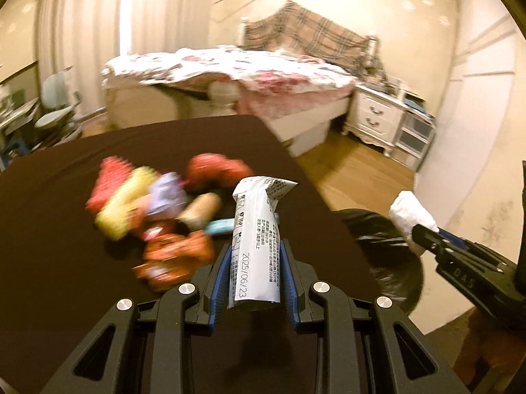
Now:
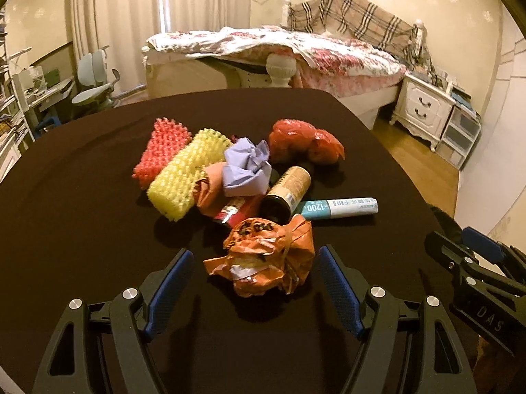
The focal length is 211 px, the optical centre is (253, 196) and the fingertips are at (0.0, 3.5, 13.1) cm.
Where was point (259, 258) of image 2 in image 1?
[162, 262]
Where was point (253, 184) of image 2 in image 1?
[168, 211]
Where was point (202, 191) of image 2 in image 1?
[133, 218]
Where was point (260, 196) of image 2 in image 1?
[174, 219]
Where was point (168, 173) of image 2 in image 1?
[111, 205]
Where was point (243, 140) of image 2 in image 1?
[163, 176]
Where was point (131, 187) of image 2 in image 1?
[86, 215]
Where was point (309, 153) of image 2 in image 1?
[221, 181]
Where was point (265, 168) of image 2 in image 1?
[180, 197]
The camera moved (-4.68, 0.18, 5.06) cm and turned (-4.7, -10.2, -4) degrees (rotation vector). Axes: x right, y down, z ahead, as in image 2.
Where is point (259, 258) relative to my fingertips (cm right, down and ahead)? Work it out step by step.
In image 1: (162, 262)
Lens distortion: too large to triangulate
Estimated depth ~ 10.6 cm
Right of the camera = (x - centre x) * depth / focal length = (259 - 253) * 10.6 / 211 = 0.3 cm
Down from the camera = (y - centre y) * depth / focal length = (258 - 196) * 10.6 / 211 = 3.1 cm
Offset = (right, down, depth) - fingertips = (0.3, 3.1, 10.6) - (0.0, 3.5, 13.1) = (0.3, -0.4, -2.5) cm
Between the fingers? yes
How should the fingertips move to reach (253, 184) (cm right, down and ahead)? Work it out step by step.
In image 1: (168, 211)
Lens distortion: too large to triangulate
Estimated depth ~ 14.0 cm
Right of the camera = (x - centre x) * depth / focal length = (253 - 253) * 14.0 / 211 = 0.0 cm
Down from the camera = (y - centre y) * depth / focal length = (184 - 196) * 14.0 / 211 = -0.8 cm
Offset = (right, down, depth) - fingertips = (0.0, -0.8, 14.0) - (0.0, 3.5, 13.1) = (0.0, -4.3, 0.9) cm
Between the fingers? no
